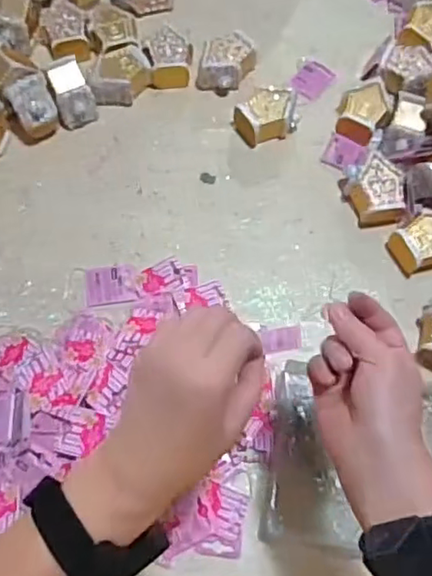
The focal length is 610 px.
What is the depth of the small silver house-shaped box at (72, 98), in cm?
79.7
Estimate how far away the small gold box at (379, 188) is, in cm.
75.9
